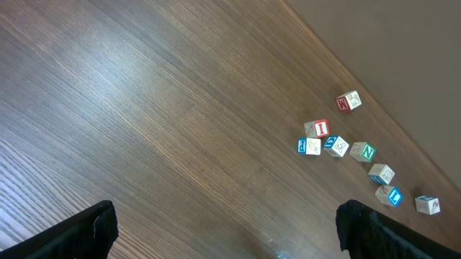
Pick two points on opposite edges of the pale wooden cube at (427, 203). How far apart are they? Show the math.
Real size ≈ 3.9 cm
Edge pixels: (426, 196), (429, 214)
Size in the image = √((429 - 426)² + (214 - 196)²) = 18 px
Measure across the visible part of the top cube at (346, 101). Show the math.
Real size ≈ 4.3 cm
Edge pixels: (338, 106), (358, 96)
Size in the image = √((358 - 338)² + (106 - 96)²) = 22 px
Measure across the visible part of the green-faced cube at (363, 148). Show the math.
Real size ≈ 4.0 cm
Edge pixels: (358, 160), (366, 142)
Size in the image = √((366 - 358)² + (160 - 142)²) = 20 px
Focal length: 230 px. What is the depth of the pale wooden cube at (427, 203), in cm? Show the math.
Depth = focal length × real size / size in the image = 230 × 3.9 / 18 = 49.8 cm
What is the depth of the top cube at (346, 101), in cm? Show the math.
Depth = focal length × real size / size in the image = 230 × 4.3 / 22 = 45.0 cm
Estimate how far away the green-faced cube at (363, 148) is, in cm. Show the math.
Depth = focal length × real size / size in the image = 230 × 4.0 / 20 = 46.0 cm
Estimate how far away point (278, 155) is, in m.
0.444
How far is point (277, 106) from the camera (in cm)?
45.2
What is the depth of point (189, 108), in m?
0.406
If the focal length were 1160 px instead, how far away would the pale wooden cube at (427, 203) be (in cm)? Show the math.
Depth = focal length × real size / size in the image = 1160 × 3.9 / 18 = 251.3 cm
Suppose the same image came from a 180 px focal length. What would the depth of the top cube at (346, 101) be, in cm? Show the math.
Depth = focal length × real size / size in the image = 180 × 4.3 / 22 = 35.2 cm
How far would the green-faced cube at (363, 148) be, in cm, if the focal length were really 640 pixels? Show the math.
Depth = focal length × real size / size in the image = 640 × 4.0 / 20 = 128.0 cm
